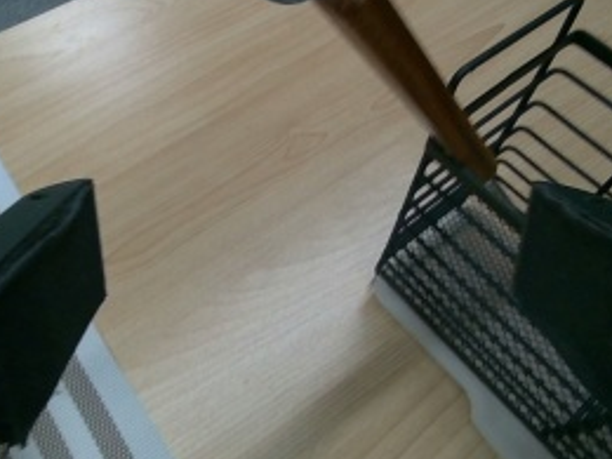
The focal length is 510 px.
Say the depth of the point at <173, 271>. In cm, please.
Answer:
27.9 centimetres.
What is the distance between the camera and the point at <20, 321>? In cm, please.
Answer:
7.0 centimetres.
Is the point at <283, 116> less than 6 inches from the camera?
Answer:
Nope.
